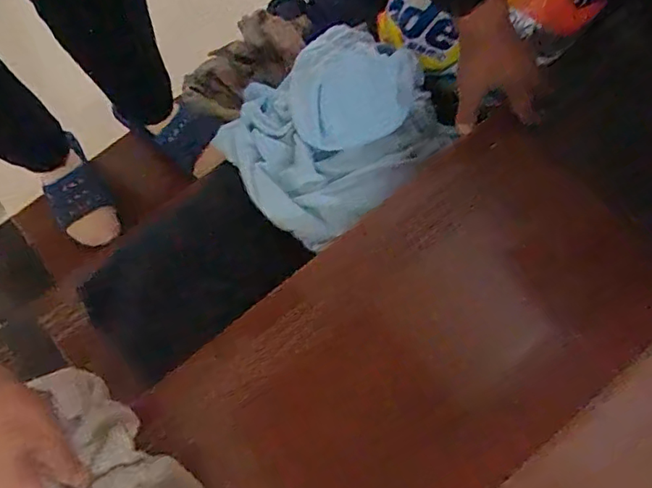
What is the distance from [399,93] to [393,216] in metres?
0.185

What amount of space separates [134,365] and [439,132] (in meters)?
0.599

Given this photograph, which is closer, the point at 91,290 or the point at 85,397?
the point at 85,397

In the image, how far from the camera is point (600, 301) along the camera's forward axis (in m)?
0.610

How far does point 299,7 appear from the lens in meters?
1.018

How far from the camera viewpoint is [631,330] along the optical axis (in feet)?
1.909

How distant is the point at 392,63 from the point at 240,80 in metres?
0.373

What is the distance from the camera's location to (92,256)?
904 millimetres

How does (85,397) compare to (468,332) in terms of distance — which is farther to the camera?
(468,332)

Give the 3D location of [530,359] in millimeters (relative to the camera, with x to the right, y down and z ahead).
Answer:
(248, 140, 659)

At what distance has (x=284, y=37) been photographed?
91.9cm

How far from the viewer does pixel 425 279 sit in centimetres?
74.4

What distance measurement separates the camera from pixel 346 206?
2.115 ft

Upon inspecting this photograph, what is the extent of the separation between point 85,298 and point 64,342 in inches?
3.02

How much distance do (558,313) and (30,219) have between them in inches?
31.74

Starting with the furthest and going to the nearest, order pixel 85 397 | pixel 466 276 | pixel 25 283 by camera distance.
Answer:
pixel 25 283, pixel 466 276, pixel 85 397

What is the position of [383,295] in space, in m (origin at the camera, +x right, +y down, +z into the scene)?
(0.081, 0.072, 0.762)

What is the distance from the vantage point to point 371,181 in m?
0.643

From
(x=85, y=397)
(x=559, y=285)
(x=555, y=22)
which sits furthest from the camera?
(x=559, y=285)

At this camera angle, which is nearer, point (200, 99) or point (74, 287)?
point (74, 287)

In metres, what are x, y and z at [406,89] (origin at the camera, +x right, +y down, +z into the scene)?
(0.098, -0.188, 0.654)

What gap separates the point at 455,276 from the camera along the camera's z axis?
72.6 cm

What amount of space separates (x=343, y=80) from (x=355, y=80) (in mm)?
16
